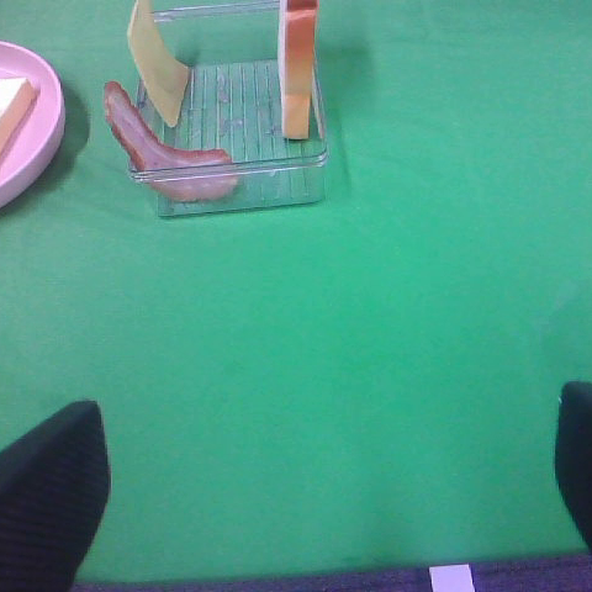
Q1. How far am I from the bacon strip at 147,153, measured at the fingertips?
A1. 13 in

